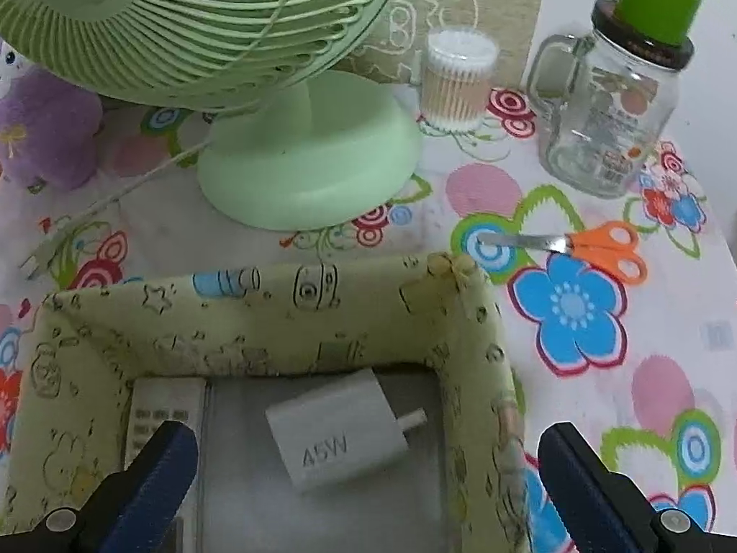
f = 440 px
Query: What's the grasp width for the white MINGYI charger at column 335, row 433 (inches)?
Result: 2 inches wide.
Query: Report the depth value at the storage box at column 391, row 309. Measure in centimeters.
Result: Close to 18 centimeters.
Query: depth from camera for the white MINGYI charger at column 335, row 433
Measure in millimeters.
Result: 195 millimeters.
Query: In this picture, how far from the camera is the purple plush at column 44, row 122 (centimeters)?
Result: The purple plush at column 44, row 122 sits about 27 centimeters away.
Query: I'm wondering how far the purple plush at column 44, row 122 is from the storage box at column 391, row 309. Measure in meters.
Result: About 0.32 meters apart.
